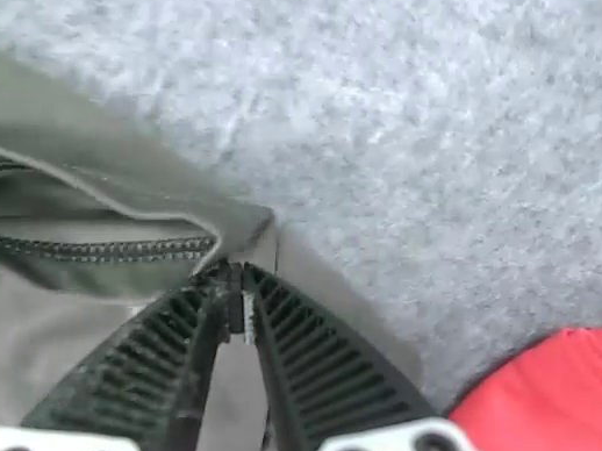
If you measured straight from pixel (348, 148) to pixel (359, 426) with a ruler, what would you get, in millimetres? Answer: Roughly 91 millimetres.
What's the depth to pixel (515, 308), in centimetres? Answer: Depth: 18.5 centimetres.
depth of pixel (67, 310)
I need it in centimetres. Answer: About 15.7 centimetres.
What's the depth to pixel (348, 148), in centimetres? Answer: Looks like 15.8 centimetres.
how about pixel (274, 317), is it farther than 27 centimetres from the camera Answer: No
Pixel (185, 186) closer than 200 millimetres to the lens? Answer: Yes
